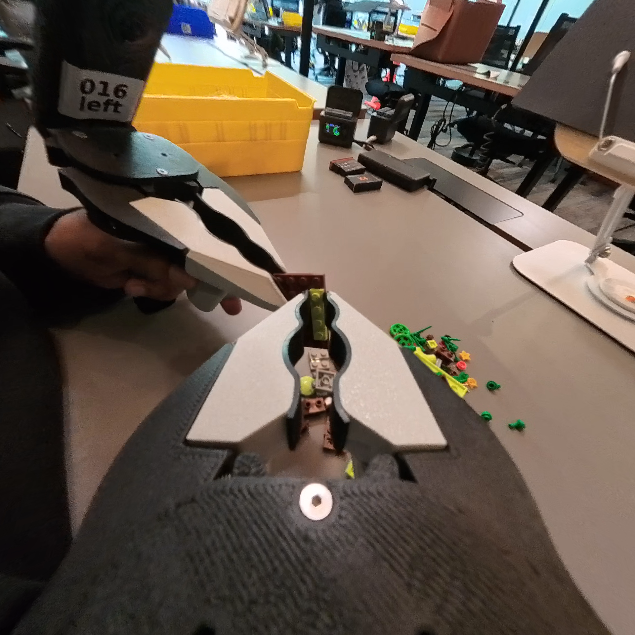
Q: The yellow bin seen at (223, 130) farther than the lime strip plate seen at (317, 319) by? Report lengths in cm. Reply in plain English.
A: From the viewpoint, the yellow bin seen at (223, 130) is farther than the lime strip plate seen at (317, 319) by approximately 22.5 cm.
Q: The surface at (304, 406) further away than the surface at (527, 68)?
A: no
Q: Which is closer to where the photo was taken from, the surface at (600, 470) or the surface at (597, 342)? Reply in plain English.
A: Of the surface at (600, 470) and the surface at (597, 342), nearest the camera position is the surface at (600, 470).
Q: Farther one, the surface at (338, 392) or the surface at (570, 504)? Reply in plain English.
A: Between the surface at (338, 392) and the surface at (570, 504), the greater distance from the camera belongs to the surface at (570, 504).
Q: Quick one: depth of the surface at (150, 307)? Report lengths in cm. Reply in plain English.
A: Relative to the camera, the surface at (150, 307) sits at a depth of 22.9 cm.
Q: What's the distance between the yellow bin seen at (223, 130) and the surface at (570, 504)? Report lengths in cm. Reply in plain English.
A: distance from the yellow bin seen at (223, 130) to the surface at (570, 504) is roughly 51.9 cm
